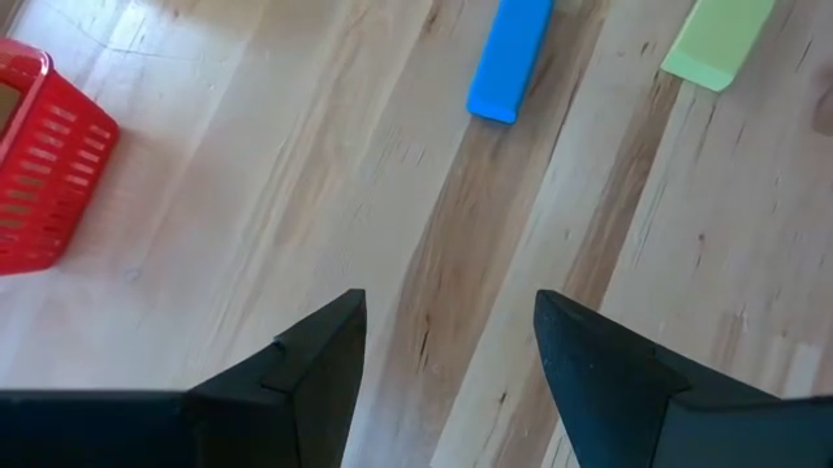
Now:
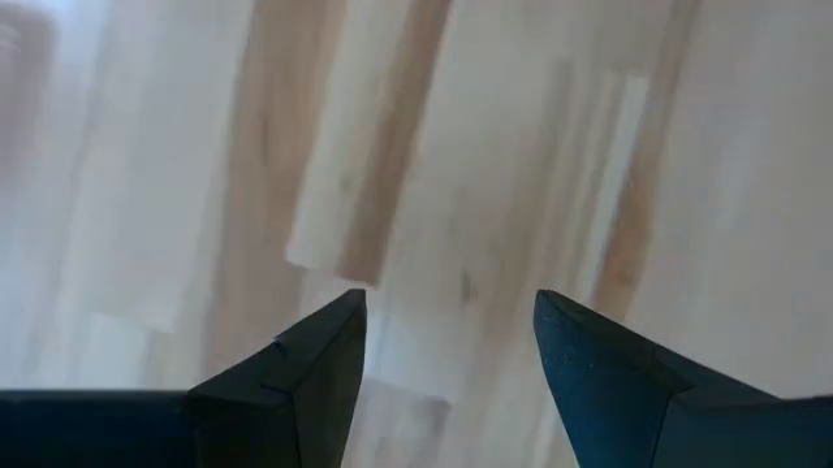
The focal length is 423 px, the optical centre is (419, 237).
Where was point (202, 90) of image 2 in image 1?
[372, 279]
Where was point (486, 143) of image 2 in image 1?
hidden
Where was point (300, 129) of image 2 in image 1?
[462, 335]
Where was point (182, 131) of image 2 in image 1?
hidden
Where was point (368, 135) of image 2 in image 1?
[530, 354]
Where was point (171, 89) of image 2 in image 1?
[342, 272]
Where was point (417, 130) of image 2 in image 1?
hidden
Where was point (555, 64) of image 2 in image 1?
[723, 319]
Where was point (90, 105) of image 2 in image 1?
[261, 273]
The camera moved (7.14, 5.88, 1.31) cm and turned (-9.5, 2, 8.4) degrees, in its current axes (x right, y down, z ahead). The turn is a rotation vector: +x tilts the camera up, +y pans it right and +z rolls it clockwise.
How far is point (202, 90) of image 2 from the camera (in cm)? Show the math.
In image 1: (372, 279)
Lens distortion: small
With the camera's turn undone = (372, 279) rotated by (9.5, -2, -8.4) degrees = (359, 216)
Parallax in x = 359 − 202 = 157 px
Pixels from centre = 359 − 419 = -60 px
Depth = (focal length × move right − pixels from centre × move ahead) / parallax = (423 × 7.14 − (-60) × 1.31) / 157 = (3020.22 − (-78.6)) / 157 = 3098.82 / 157 = 19.7 cm
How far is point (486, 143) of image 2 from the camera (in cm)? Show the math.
In image 1: hidden, so can't triangulate
Depth by eye ≈ 18.2 cm
